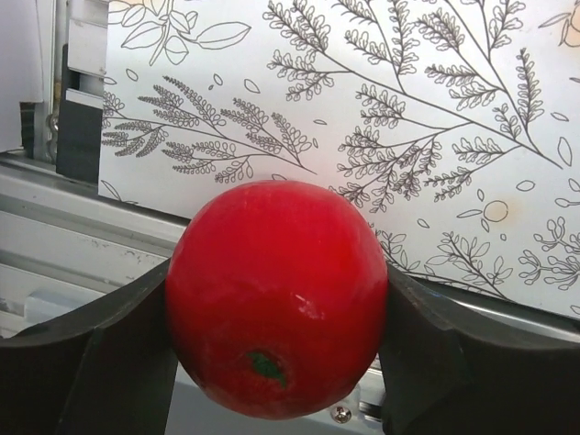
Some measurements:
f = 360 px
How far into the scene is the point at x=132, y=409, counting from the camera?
88 millimeters.
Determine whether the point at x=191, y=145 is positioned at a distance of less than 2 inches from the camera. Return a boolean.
False
